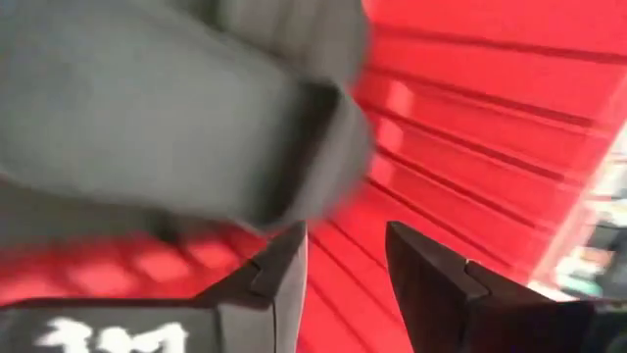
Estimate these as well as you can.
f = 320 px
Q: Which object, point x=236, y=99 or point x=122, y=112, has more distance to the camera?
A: point x=236, y=99
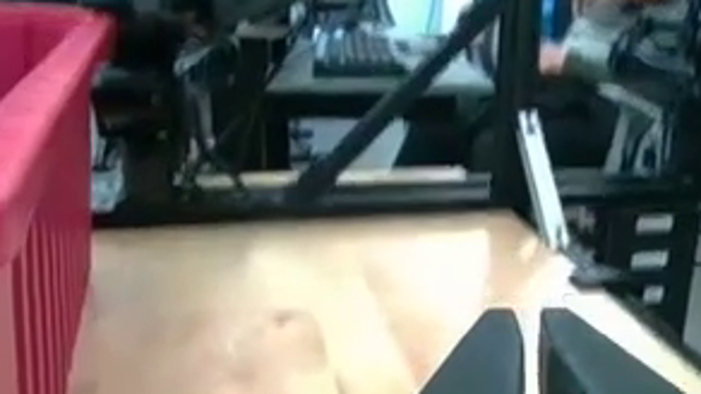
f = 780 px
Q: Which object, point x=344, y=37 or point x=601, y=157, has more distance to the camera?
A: point x=601, y=157
